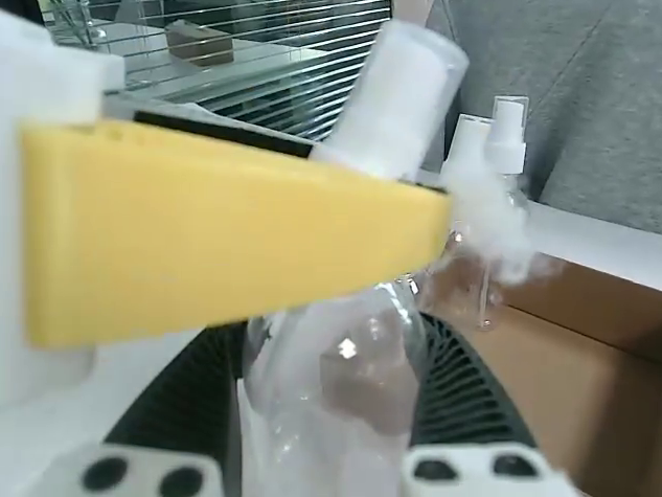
Estimate how far from the lens point <580, 260> is.
[A] 0.22 m
[B] 0.38 m
=> [B]
Depth of point <546, 347> from the viewer?
[A] 0.14 m
[B] 0.30 m
=> [B]
Based on this photo, what's the distance between point <406, 320> and point <106, 352>?
[A] 0.28 m
[B] 0.14 m
=> [A]
What is the direct line distance between point <58, 233> and point <580, 260>?
[A] 0.23 m
[B] 0.40 m
=> [B]
camera to point <233, 248> longer than camera to point <106, 352>?
[A] Yes
[B] No
=> [B]
Answer this for the image: point <406, 320> closer to the camera than point <58, 233>?
[A] Yes
[B] No
=> [B]
what's the real distance point <233, 248> to point <546, 347>
[A] 0.28 m
[B] 0.49 m
=> [A]
Looking at this photo, what's the depth of point <472, 81>?
[A] 0.46 m
[B] 0.73 m
[C] 0.30 m
=> [A]
